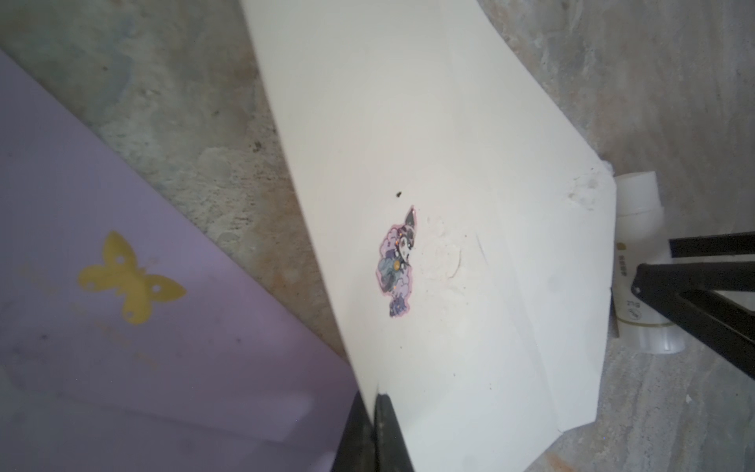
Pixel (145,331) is zero inches above the table.
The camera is four inches above the table.
